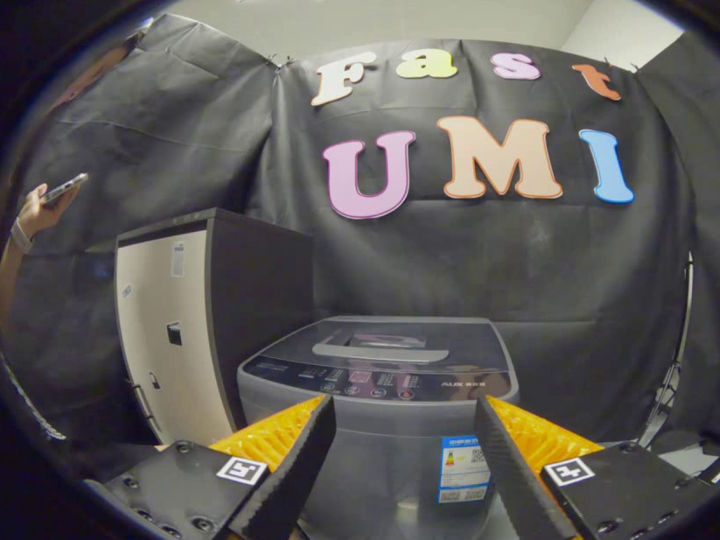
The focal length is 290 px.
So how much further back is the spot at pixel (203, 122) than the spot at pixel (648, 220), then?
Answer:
~22.7 cm
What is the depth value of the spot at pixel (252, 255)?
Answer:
~40.3 cm
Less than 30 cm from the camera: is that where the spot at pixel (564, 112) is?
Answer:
No
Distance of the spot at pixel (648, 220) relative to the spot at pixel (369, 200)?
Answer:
~80.0 cm
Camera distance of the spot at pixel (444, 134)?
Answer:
~68.2 cm
